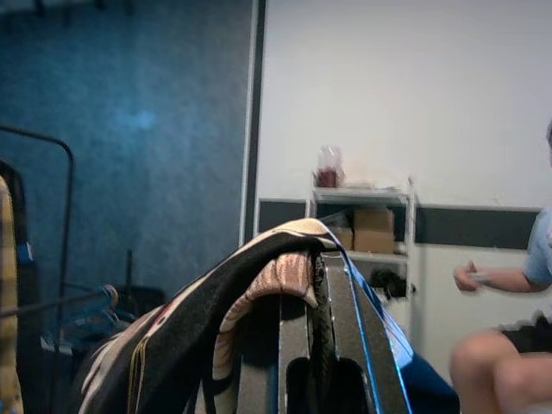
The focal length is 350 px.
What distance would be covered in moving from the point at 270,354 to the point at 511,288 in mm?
1241

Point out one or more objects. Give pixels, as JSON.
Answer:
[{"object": "white shelf", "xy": [379, 258]}]

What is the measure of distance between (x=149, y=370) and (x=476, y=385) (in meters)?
1.081

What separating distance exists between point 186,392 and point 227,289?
24 mm

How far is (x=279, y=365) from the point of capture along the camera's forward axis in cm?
6.6

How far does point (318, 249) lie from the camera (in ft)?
0.292

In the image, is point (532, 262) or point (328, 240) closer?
point (328, 240)

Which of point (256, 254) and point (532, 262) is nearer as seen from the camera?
point (256, 254)

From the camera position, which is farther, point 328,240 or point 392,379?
point 328,240

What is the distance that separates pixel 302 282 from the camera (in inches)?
2.98

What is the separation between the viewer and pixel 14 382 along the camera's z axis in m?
0.735

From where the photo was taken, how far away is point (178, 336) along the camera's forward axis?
0.253 ft

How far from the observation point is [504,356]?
2.870ft

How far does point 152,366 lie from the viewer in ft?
0.244

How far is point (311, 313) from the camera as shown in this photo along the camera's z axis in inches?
2.92

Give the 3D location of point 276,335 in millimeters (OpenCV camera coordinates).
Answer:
(0, 27, 72)

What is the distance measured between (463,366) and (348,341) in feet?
3.494

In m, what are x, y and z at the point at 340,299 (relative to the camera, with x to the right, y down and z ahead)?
(0.013, 0.020, 0.073)
